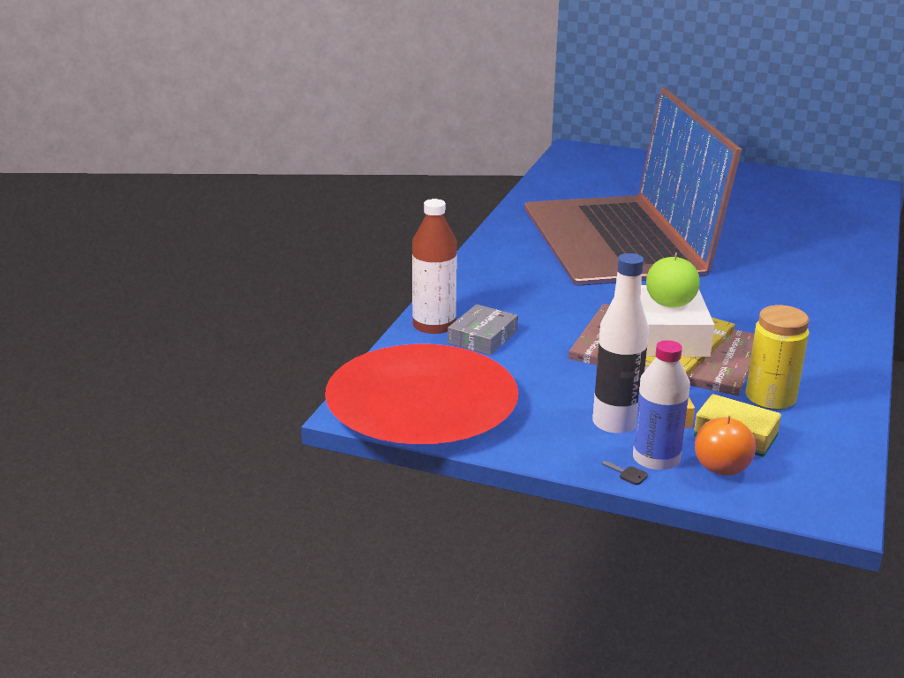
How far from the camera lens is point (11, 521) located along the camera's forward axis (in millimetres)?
2494

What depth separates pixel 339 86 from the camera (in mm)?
4235

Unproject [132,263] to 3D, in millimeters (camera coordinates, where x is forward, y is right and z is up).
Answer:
(3669, -1026, 243)

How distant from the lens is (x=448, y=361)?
5.203 feet

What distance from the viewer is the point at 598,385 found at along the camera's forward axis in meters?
1.443

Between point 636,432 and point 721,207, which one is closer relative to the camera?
point 636,432

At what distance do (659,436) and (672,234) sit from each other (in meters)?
0.708

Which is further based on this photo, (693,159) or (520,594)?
(520,594)

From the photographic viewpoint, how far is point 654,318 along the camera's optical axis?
1.571 m

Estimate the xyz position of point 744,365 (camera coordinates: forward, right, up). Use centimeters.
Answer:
(158.8, 40.7, -3.6)

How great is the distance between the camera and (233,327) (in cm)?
329.5

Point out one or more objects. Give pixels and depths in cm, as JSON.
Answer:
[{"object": "box", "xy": [482, 329], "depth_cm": 164.0}, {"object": "jar", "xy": [777, 357], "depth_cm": 146.6}]

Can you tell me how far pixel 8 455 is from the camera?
2.716 m

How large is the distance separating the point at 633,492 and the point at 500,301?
20.31 inches

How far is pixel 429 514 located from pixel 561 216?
2.661 feet

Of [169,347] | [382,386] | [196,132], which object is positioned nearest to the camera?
[382,386]

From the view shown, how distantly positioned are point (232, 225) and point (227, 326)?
749 mm

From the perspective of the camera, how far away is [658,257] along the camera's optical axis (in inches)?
74.89
